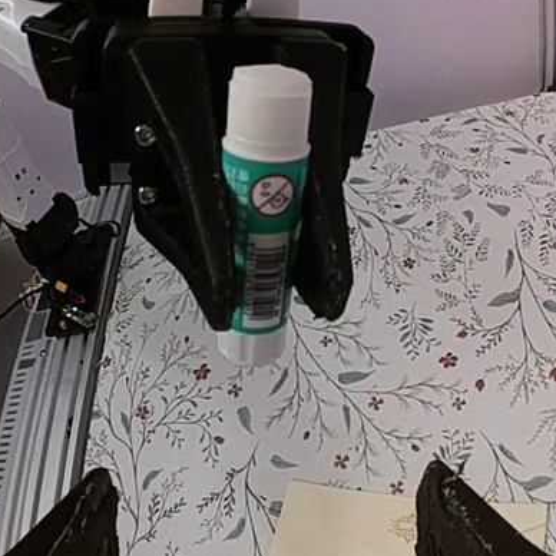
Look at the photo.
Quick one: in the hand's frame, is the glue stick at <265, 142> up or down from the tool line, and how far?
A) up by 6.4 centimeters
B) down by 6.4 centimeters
A) up by 6.4 centimeters
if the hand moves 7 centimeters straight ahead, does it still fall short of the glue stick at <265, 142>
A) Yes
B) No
B) No
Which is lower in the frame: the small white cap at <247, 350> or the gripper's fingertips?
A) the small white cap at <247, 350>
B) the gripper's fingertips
B) the gripper's fingertips
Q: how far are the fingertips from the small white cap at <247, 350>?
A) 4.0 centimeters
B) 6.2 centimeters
A) 4.0 centimeters
